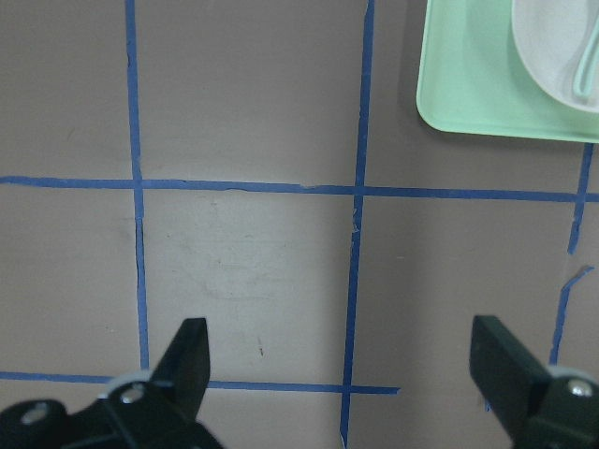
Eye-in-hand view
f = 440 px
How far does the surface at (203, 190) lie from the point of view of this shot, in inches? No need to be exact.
19 inches from the camera.

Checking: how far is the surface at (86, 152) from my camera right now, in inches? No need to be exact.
Close to 18 inches.

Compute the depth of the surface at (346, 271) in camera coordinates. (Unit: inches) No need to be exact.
About 19 inches from the camera.

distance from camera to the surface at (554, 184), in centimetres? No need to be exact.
Roughly 47 centimetres from the viewpoint.

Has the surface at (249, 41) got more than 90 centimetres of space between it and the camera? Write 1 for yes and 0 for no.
0

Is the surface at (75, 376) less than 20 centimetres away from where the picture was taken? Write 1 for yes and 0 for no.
0

